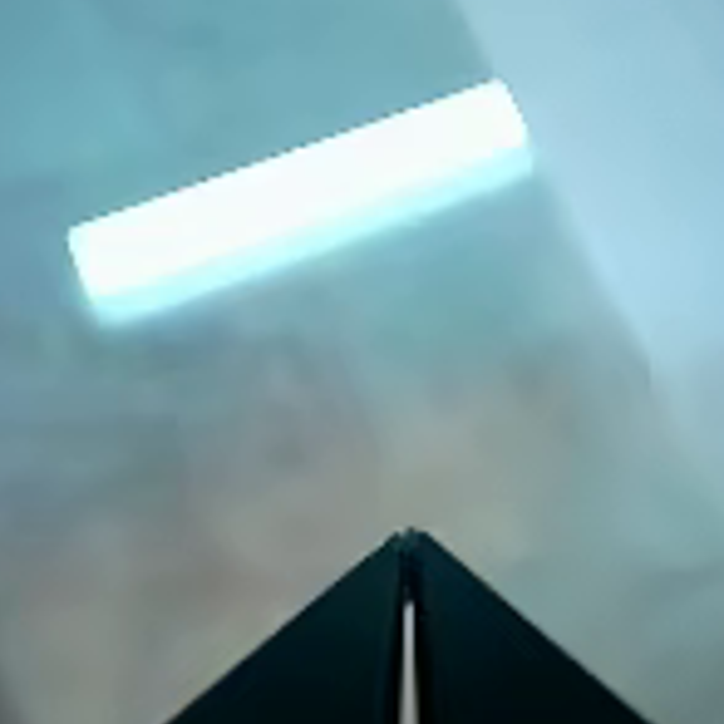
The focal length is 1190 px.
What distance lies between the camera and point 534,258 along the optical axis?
1.871ft

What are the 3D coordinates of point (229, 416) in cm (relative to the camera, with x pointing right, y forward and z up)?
(-5.8, 52.1, -2.4)

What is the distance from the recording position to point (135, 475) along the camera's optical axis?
0.508 metres

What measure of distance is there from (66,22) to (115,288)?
0.127m

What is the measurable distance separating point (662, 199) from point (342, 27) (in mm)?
180

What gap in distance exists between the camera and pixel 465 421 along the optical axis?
543mm

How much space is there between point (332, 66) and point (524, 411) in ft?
0.614

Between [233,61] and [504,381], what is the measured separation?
0.639 feet

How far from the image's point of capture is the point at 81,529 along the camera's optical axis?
0.503m

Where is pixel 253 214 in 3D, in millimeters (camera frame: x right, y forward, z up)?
(-50, 548, 68)

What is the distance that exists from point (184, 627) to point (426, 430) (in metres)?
0.138

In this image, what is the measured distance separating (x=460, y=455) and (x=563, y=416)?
0.181ft

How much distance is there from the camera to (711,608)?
54.9 centimetres

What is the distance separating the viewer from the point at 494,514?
0.535 metres

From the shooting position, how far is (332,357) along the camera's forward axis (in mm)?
536

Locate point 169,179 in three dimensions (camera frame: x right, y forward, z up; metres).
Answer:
(-0.086, 0.535, 0.082)

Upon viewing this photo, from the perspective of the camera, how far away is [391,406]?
537mm

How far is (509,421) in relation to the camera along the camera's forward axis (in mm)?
547
